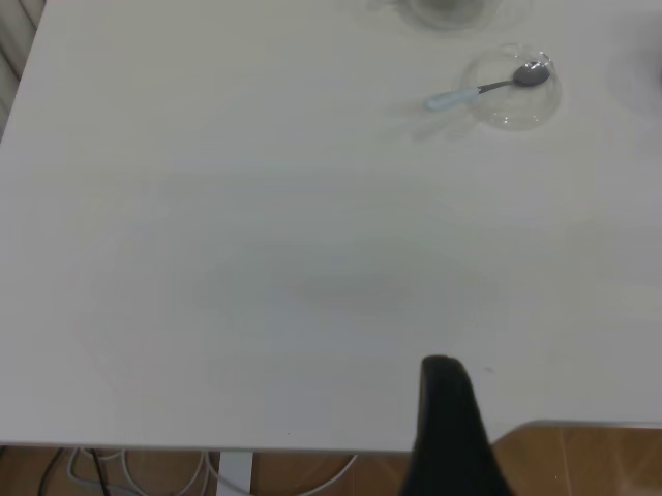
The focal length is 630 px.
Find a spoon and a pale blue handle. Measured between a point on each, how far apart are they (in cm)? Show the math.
Spoon: pixel (534, 72), depth ≈ 58.2 cm
Pale blue handle: pixel (445, 100), depth ≈ 57.2 cm
Offset across the image ≈ 8.7 cm
Depth offset = 58.2 - 57.2 = 1.0 cm
Distance = √(offset across the image² + depth offset²) = √(8.7² + 1.0²) = 8.8 cm
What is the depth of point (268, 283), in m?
0.50
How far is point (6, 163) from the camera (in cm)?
54.8
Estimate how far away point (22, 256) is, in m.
0.51
